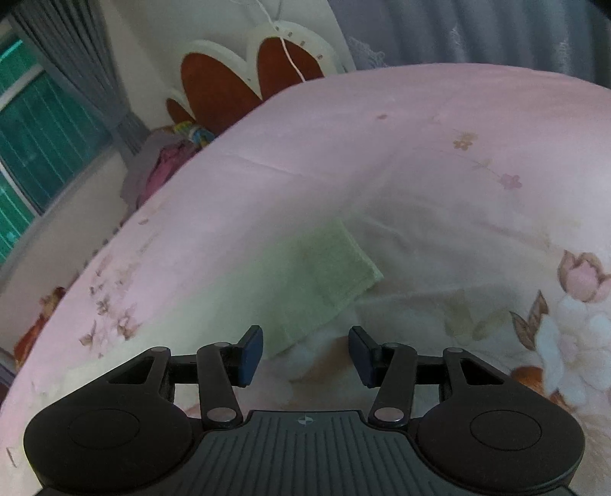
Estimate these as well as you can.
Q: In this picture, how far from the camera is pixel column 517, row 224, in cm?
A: roughly 14.4 cm
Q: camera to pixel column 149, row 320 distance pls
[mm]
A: roughly 242 mm
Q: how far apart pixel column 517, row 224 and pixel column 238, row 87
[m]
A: roughly 1.103 m
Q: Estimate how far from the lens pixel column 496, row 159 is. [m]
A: roughly 0.184 m
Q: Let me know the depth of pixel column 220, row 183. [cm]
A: roughly 36.9 cm
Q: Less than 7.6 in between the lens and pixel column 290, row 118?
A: no
